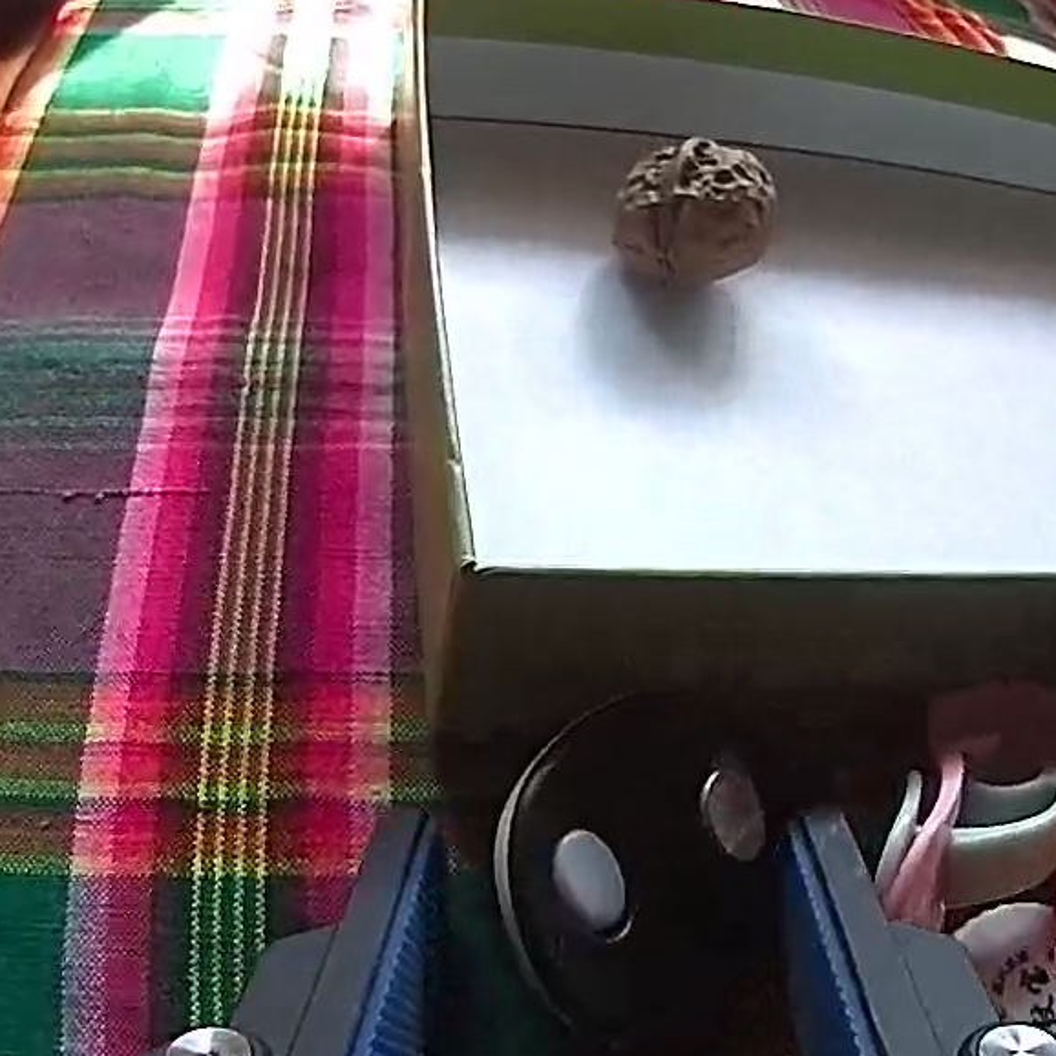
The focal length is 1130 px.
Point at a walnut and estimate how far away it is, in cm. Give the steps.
Position in the image: (693, 205)
Edges: (617, 206), (772, 215)
Apparent size = sqrt((772 - 617)^2 + (215 - 206)^2) = 155 px
Actual size: about 2.7 cm
Distance from the camera = focal length * actual size / apparent size = 1130 * 2.7 / 155 = 19.7 cm
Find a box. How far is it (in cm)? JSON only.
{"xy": [905, 454], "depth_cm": 18.7}
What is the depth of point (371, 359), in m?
0.18
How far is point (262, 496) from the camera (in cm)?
15.7
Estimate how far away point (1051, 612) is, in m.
0.13
